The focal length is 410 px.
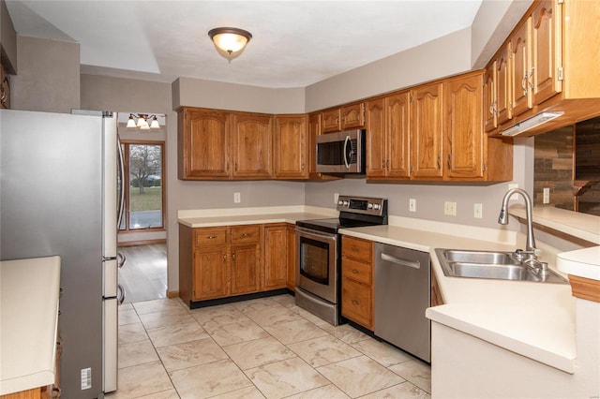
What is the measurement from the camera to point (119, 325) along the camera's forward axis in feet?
12.4

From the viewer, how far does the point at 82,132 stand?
90.9 inches

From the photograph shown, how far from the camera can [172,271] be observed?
183 inches

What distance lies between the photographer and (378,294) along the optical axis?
10.7 feet

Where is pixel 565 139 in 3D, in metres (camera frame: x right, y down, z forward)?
(1.90, -0.43, 2.92)

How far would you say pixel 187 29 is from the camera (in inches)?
115

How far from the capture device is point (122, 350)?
3.22 metres

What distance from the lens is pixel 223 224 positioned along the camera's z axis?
4.25 m

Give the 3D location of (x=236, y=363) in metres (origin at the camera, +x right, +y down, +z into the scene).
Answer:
(-0.46, 1.21, 3.00)

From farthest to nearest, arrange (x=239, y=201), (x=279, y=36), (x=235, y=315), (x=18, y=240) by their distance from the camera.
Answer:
(x=239, y=201) > (x=235, y=315) > (x=279, y=36) > (x=18, y=240)

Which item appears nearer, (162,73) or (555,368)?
(555,368)

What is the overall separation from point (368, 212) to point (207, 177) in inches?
70.0

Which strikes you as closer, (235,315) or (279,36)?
(279,36)

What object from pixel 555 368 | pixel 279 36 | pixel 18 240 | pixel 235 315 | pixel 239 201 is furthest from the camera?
pixel 239 201

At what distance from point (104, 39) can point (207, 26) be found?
0.90 meters

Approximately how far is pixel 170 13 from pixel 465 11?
188 cm

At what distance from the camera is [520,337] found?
1226 mm

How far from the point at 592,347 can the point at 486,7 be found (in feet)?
6.55

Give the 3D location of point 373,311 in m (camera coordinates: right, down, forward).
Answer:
(0.60, 0.91, 3.32)

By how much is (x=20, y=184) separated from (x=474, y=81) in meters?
2.89

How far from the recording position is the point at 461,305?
5.08ft

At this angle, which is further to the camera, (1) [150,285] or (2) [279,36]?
(1) [150,285]

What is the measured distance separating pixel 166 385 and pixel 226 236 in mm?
1811
